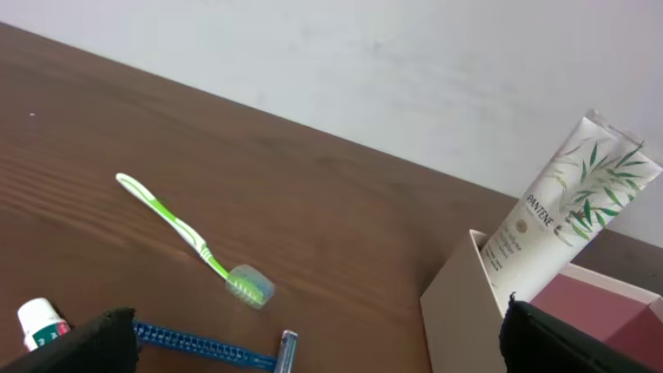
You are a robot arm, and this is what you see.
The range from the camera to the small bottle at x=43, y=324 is 0.217m.
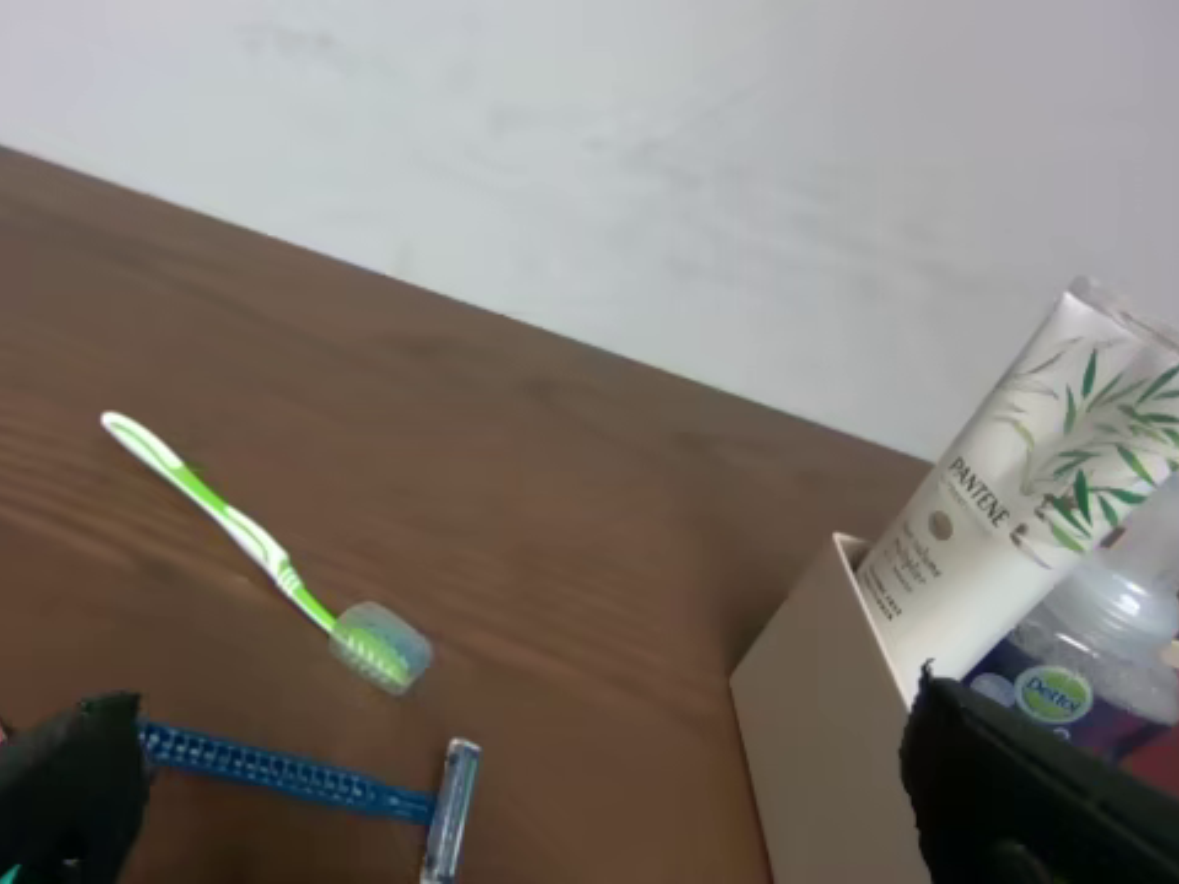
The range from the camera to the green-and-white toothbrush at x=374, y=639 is 0.295m.
